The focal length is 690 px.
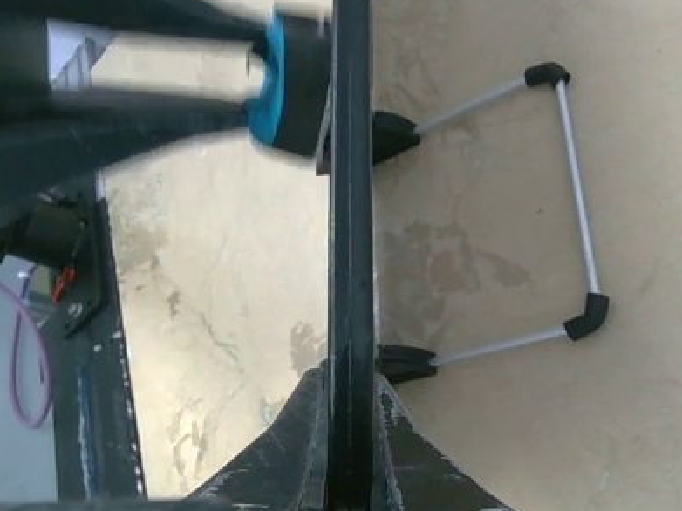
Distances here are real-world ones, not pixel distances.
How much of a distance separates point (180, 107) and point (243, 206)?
35.1cm

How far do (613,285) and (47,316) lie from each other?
571mm

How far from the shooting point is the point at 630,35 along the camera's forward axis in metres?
0.359

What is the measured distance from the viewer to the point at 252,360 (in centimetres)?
48.0

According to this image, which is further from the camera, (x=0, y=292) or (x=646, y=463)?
(x=0, y=292)

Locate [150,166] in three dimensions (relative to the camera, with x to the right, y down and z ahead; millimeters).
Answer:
(-181, -84, 666)

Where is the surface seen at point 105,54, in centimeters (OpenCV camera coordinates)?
(-27.4, -23.3, 82.2)

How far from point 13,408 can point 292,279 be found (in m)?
0.395

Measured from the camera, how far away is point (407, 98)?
0.457 m

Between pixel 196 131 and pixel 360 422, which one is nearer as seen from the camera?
pixel 360 422

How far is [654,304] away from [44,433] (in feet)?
1.819

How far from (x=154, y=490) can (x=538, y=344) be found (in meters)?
0.324

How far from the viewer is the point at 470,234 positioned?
1.273ft

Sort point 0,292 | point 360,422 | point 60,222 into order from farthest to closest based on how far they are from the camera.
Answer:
1. point 0,292
2. point 60,222
3. point 360,422

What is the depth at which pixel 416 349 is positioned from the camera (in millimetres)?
381

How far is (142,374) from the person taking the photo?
569 millimetres

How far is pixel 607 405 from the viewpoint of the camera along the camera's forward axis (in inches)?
12.03

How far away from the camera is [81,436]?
59.2 centimetres

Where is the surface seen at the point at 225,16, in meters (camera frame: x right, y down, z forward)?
(-0.030, -0.063, 0.187)

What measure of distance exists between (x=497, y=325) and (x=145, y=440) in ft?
1.038

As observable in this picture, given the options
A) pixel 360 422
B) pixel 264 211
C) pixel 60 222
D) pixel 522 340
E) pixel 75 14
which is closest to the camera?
pixel 360 422

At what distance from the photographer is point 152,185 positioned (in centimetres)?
65.2

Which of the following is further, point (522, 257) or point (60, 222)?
point (60, 222)
